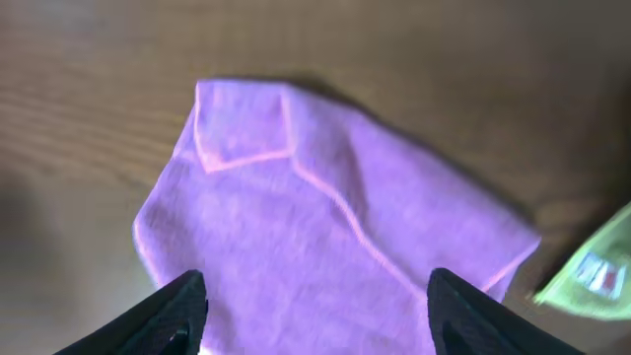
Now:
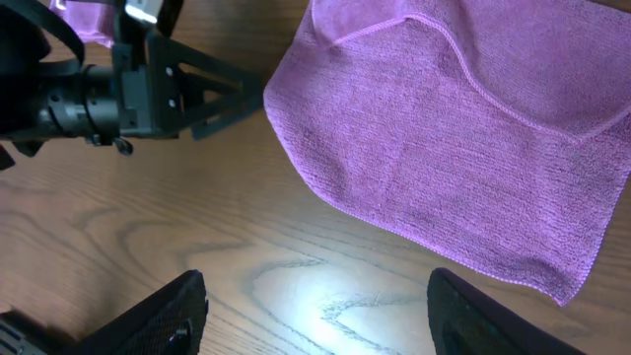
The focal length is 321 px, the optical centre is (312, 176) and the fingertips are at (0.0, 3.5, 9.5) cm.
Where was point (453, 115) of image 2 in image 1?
[343, 265]
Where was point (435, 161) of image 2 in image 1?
[327, 311]
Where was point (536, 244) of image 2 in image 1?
out of view
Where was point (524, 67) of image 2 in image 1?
[407, 226]
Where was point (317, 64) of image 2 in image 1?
[200, 188]
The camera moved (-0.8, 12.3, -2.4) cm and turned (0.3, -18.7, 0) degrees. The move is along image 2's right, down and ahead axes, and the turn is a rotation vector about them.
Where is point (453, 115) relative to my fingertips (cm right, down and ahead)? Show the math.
Match in image 1: (343, 265)
Lens distortion: small
With the camera's turn undone = (343, 265) rotated by (-0.3, 18.7, 0) degrees = (457, 275)
Shift in y = 275 - 115 = 160 px
Pixels from centre = 275 - 176 = 99 px
Depth = (focal length × move down - pixels from centre × move ahead) / shift = (321 × 12.3 - 99 × (-2.4)) / 160 = (3948.3 - (-237.6)) / 160 = 4185.9 / 160 = 26.2 cm
Right of the camera = (x - centre x) × depth / focal length = (453 - 312) × 26.2 / 321 = 11.5 cm
Down from the camera = (y - centre y) × depth / focal length = (115 - 176) × 26.2 / 321 = -5.0 cm
Offset = (right, down, depth) - fingertips = (11.5, -5.0, 26.2) - (0.0, 3.5, 9.5) = (11.5, -8.5, 16.7) cm
Between the fingers? no
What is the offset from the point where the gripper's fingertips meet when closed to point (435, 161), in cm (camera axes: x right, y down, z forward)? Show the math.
Match in image 1: (327, 311)
Lens distortion: small
With the camera's turn undone = (327, 311) rotated by (-0.3, 18.7, 0) degrees = (438, 323)
Shift in y = 323 - 161 = 162 px
Pixels from centre = 323 - 176 = 147 px
Depth = (focal length × move down - pixels from centre × move ahead) / shift = (321 × 12.3 - 147 × (-2.4)) / 162 = (3948.3 - (-352.8)) / 162 = 4301.1 / 162 = 26.6 cm
Right of the camera = (x - centre x) × depth / focal length = (435 - 312) × 26.6 / 321 = 10.2 cm
Down from the camera = (y - centre y) × depth / focal length = (161 - 176) × 26.6 / 321 = -1.2 cm
Offset = (right, down, depth) - fingertips = (10.2, -1.2, 26.6) - (0.0, 3.5, 9.5) = (10.2, -4.7, 17.1) cm
Between the fingers? no
